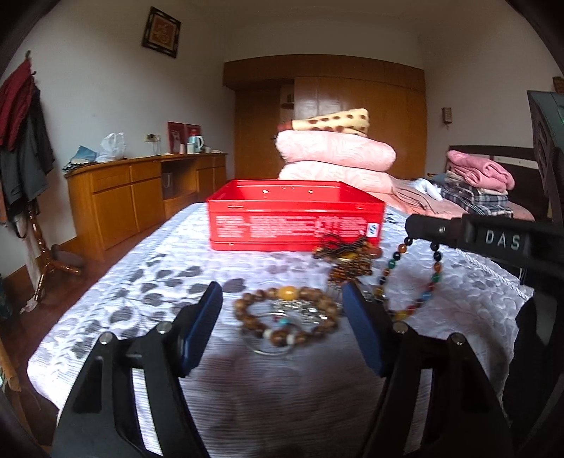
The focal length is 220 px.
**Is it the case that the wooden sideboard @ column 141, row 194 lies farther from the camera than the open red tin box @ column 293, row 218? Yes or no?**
Yes.

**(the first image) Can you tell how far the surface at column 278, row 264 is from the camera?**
About 24.7 centimeters.

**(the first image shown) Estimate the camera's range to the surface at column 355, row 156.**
About 102.9 centimeters.

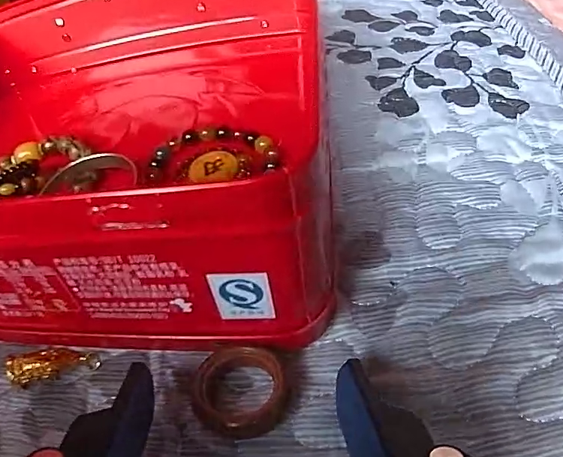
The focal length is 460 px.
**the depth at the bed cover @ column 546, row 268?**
About 14.1 centimeters.

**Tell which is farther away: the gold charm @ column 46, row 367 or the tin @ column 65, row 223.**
The gold charm.

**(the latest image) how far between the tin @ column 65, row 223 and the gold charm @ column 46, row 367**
About 6.4 centimeters.

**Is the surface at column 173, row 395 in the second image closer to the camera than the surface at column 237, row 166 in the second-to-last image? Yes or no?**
Yes.

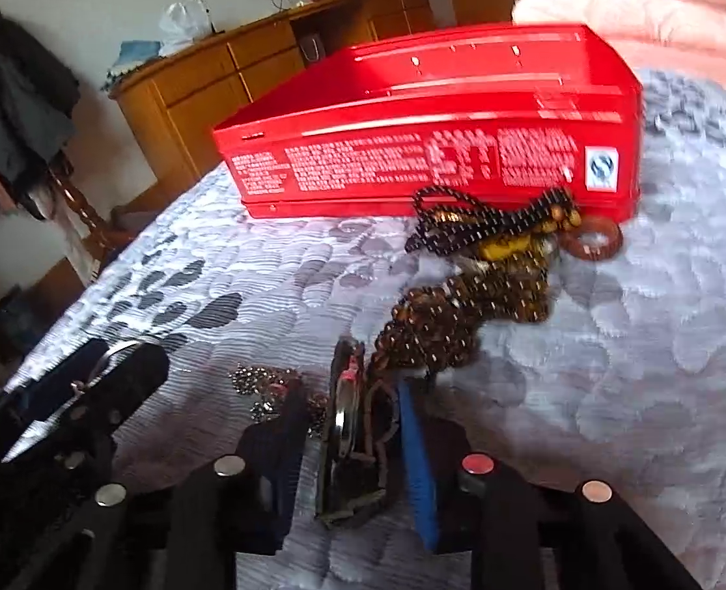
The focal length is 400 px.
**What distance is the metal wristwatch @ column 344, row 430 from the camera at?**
About 10.4 centimeters.

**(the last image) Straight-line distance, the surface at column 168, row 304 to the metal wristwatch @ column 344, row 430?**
About 15.7 centimeters.

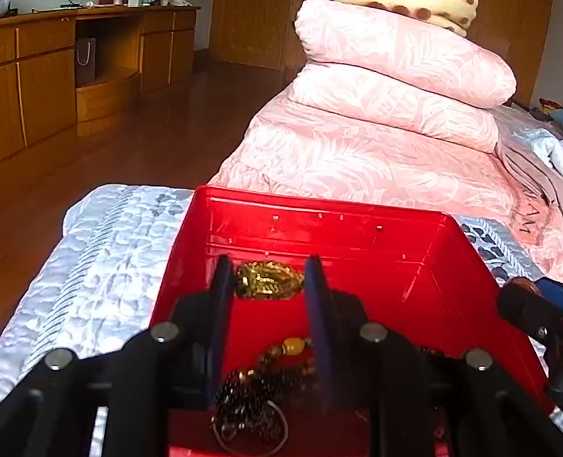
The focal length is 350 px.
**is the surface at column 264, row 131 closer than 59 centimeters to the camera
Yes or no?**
No.

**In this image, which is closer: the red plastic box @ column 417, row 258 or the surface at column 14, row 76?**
The red plastic box @ column 417, row 258.

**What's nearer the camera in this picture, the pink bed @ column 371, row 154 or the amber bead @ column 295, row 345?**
The amber bead.

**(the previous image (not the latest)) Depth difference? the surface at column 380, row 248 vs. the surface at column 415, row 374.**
About 6.0 centimeters.

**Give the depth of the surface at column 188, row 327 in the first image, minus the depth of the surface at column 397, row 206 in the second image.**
-9.5 centimeters.

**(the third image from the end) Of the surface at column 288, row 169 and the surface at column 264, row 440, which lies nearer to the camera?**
The surface at column 288, row 169.

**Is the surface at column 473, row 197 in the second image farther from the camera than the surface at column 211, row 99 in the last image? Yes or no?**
No.

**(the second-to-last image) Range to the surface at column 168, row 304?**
About 21.3 centimeters.

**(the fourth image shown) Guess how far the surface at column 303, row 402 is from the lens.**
About 21.1 centimeters.

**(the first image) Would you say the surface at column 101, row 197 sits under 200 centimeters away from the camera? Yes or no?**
Yes.

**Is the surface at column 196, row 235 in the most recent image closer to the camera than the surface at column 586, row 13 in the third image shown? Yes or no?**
Yes.

